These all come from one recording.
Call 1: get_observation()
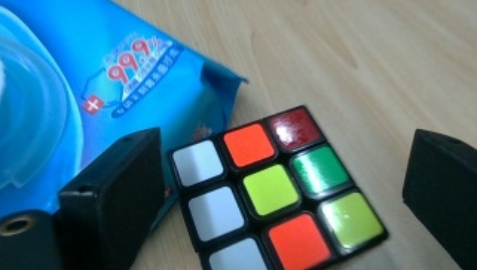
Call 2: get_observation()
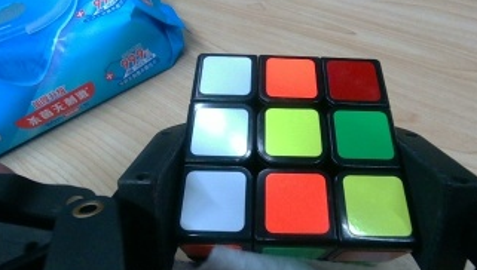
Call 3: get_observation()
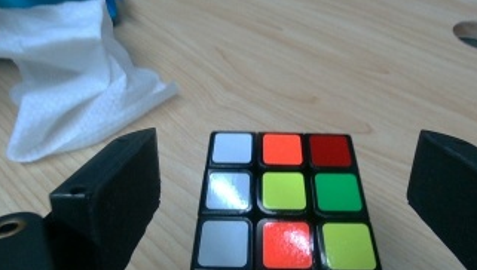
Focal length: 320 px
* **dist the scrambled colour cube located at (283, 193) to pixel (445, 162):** 0.042 m
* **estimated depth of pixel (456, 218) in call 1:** 0.075 m
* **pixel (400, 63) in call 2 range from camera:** 0.231 m
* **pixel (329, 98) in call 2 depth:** 0.091 m
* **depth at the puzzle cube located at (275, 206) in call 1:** 0.102 m
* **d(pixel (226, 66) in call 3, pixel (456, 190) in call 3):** 0.196 m
